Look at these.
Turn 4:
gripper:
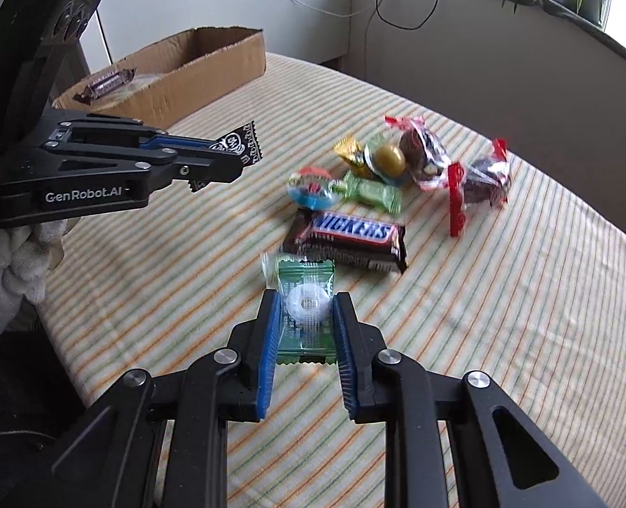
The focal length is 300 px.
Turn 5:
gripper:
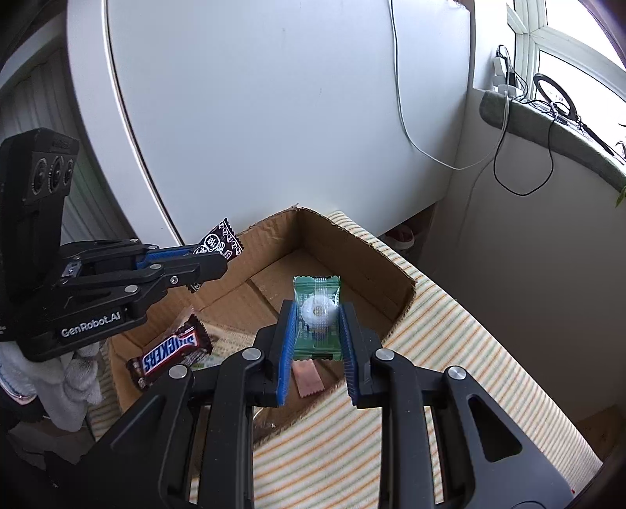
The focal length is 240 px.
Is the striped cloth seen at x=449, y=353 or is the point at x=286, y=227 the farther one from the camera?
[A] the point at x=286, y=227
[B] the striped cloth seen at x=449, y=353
A

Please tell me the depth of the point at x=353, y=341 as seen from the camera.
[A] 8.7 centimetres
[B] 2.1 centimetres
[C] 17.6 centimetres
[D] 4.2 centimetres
A

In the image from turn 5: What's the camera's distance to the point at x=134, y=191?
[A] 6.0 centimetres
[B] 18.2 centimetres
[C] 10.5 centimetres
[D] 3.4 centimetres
B

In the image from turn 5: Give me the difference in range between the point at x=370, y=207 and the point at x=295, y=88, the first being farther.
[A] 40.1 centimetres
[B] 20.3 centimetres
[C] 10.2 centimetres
B

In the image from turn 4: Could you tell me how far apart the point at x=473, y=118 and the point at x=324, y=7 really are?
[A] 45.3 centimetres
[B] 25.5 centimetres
A

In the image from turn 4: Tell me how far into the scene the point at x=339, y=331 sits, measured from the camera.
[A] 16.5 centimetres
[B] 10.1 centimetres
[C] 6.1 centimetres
B

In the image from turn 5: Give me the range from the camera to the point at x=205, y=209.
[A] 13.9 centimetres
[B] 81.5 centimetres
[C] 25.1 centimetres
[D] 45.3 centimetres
C

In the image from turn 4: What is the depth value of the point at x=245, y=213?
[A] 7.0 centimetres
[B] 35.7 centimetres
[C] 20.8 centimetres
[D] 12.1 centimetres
C

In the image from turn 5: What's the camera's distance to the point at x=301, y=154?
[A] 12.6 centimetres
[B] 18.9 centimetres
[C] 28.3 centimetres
C

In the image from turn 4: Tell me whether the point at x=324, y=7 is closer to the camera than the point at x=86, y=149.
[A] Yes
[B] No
B

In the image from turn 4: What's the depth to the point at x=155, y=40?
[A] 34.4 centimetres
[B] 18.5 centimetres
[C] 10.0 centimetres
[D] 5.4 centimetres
A

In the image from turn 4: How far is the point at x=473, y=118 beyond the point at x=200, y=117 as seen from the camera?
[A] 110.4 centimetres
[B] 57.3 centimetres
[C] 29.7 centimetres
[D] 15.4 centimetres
C

